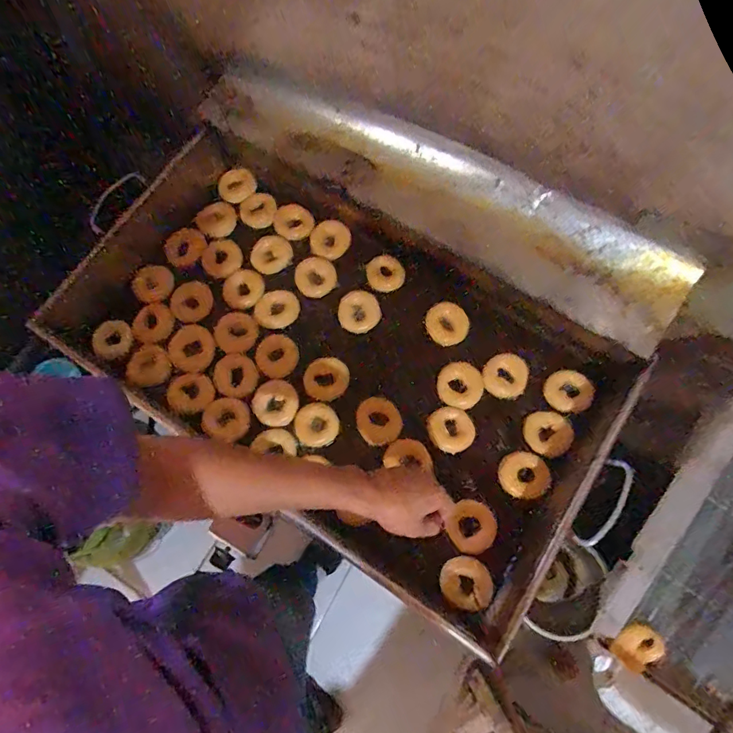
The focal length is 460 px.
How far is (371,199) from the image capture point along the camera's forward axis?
0.813 meters

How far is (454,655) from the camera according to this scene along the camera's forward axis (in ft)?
4.425

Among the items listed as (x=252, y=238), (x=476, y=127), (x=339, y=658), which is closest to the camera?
(x=476, y=127)

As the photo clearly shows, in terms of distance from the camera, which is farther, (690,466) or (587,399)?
(587,399)

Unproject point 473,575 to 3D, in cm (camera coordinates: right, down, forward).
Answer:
(15.8, 30.8, 67.7)

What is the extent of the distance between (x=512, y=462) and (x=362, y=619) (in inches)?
35.76

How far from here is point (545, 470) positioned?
72.4cm

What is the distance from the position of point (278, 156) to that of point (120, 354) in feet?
1.508

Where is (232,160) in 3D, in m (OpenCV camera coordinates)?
(-0.245, -0.376, 0.837)

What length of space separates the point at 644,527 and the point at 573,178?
19.74 inches

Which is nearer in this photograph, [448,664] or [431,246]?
[431,246]

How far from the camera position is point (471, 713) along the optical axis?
1.170 m

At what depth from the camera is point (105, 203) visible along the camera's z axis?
0.788m

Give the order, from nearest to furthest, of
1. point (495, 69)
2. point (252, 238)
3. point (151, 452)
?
point (151, 452), point (495, 69), point (252, 238)

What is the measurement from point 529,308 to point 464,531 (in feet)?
1.228

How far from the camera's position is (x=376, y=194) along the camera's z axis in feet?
2.645

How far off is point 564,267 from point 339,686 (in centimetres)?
131.6

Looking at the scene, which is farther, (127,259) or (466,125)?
(127,259)

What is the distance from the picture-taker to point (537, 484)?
0.719m

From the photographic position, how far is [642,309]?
669 mm

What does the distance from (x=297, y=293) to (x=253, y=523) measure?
1.425 ft

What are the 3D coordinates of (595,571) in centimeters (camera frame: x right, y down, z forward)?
(46.2, 41.4, 92.6)

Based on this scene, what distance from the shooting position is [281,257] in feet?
2.815
